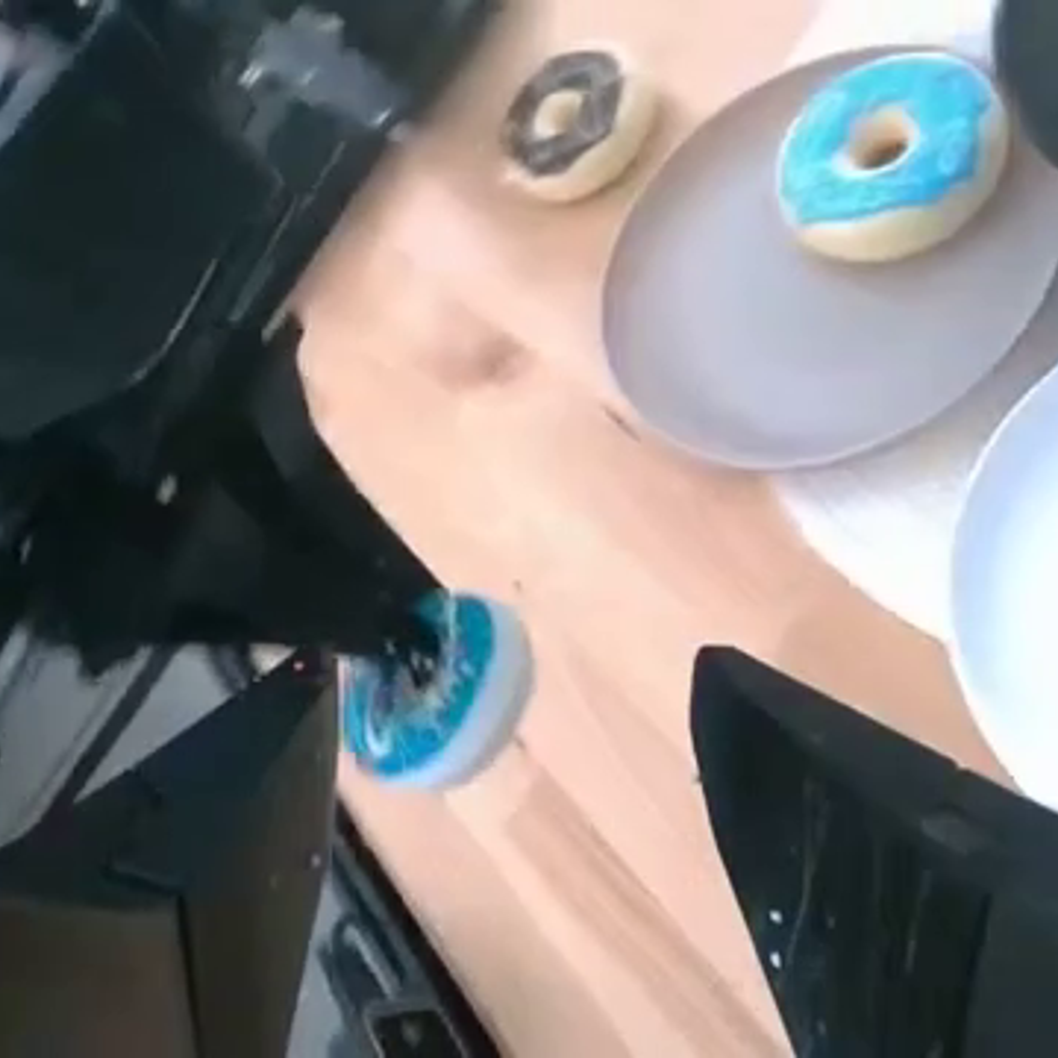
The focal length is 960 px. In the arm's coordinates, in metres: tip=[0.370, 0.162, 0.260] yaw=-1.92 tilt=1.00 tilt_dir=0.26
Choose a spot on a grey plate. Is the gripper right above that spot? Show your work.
Grey plate: pixel (745, 324)
Where the gripper would land: (1052, 835)
Error right in the picture ≈ -0.070 m
Error up in the picture ≈ 0.216 m
Picture right, in the arm's axes = (cos(yaw), sin(yaw)) = (cos(-1.92), sin(-1.92)) = (-0.342, -0.940)
Picture up, in the arm's axes = (-sin(yaw), cos(yaw)) = (0.940, -0.342)
Move = error right × picture right + error up × picture up = -0.070 × (-0.342, -0.940) + 0.216 × (0.940, -0.342) = (0.227, -0.008) m
New position = tip + move = (0.370, 0.162) + (0.227, -0.008) = (0.597, 0.154) m
Distance to move = √(0.227² + (-0.008)²) = 0.227 m
Lined up (within 0.02 m)? 0.227 ≥ 0.02, so no
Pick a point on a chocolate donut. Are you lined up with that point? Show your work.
Chocolate donut: pixel (571, 119)
Where the gripper would land: (1052, 835)
Error right in the picture ≈ -0.132 m
Error up in the picture ≈ 0.353 m
Picture right, in the arm's axes = (cos(yaw), sin(yaw)) = (cos(-1.92), sin(-1.92)) = (-0.342, -0.940)
Picture up, in the arm's axes = (-sin(yaw), cos(yaw)) = (0.940, -0.342)
Move = error right × picture right + error up × picture up = -0.132 × (-0.342, -0.940) + 0.353 × (0.940, -0.342) = (0.377, 0.003) m
New position = tip + move = (0.370, 0.162) + (0.377, 0.003) = (0.747, 0.165) m
Distance to move = √(0.377² + 0.003²) = 0.377 m
Lined up (within 0.02 m)? 0.377 ≥ 0.02, so no
